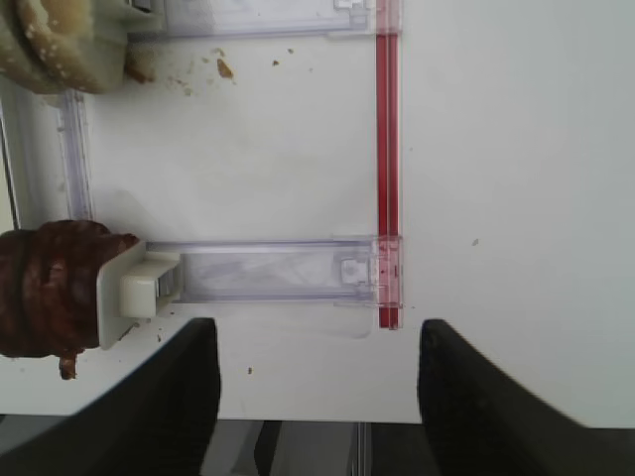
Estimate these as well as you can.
Depth to pixel (381, 253), please. (Unit: metres) No need to be exact. Reply in plain English.
Along the camera's viewing axis, pixel (381, 253) is 0.25 meters out.

what is distance of pixel (15, 151) to the camera
(Unit: metres) No need to be exact. Reply in plain English.
By my estimate, pixel (15, 151) is 0.24 meters from the camera.

Compute the depth of pixel (618, 210) in camera coordinates. (Unit: metres) No need to be exact. Reply in plain English.
The distance between the lens and pixel (618, 210) is 0.24 meters.

Let me check the distance from pixel (362, 247) to pixel (532, 46). (Unit: metres) No need to be exact. Reply in plain English.
A straight line from pixel (362, 247) to pixel (532, 46) would be 0.13 meters long.

Determine the distance from pixel (519, 253) to pixel (381, 253). (Unit: metres) No need to be exact. Reply in plain English.
From pixel (519, 253) to pixel (381, 253) it is 0.07 meters.

What depth would a depth sensor at the camera report for pixel (532, 46)? (Unit: metres) No need to be exact. Reply in plain English.
Measured from the camera, pixel (532, 46) is 0.23 meters away.

Pixel (133, 159) is how far from the camera? (Unit: metres) No need to be exact. Reply in plain English.
The camera is separated from pixel (133, 159) by 0.26 meters.

